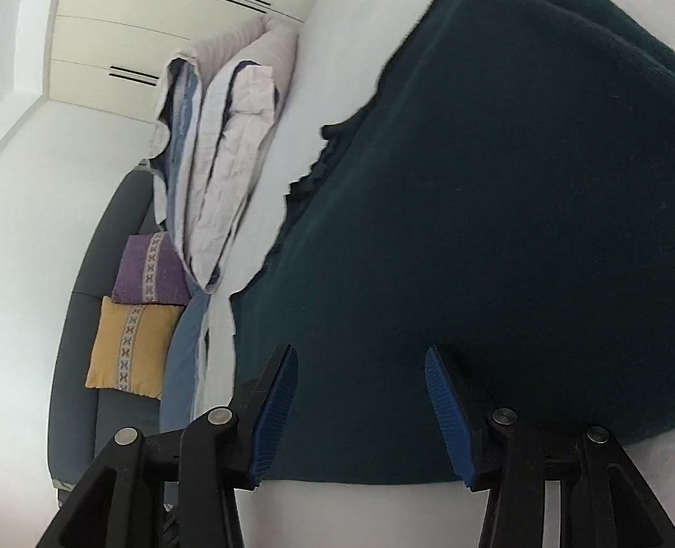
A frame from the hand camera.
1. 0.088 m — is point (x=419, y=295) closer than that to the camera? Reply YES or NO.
NO
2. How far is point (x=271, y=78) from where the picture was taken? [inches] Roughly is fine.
~22 in
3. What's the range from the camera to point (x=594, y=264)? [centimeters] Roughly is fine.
~9 cm
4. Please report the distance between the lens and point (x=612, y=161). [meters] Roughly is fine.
~0.08 m
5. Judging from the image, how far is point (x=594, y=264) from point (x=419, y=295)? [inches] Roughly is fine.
~3 in
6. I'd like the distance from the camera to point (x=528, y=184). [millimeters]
~115 mm
